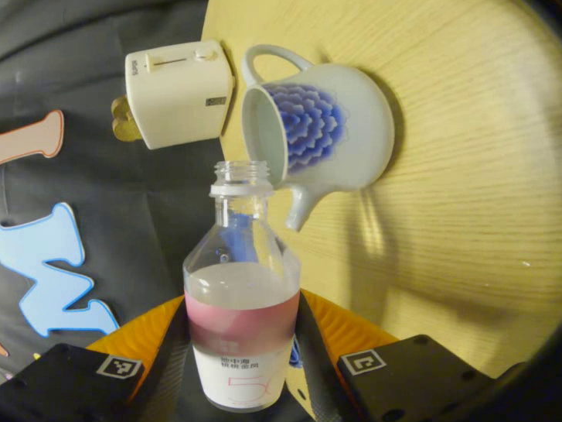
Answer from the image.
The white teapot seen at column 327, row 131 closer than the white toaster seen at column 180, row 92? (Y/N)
Y

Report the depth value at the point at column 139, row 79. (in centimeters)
Close to 25.1 cm.

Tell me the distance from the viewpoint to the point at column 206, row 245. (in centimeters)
The point at column 206, row 245 sits about 11.9 cm away.

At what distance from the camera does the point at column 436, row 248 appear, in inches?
It's roughly 5.3 in from the lens.

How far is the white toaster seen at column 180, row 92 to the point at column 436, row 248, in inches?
My estimate is 14.1 in.

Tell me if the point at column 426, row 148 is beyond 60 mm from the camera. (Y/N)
Y

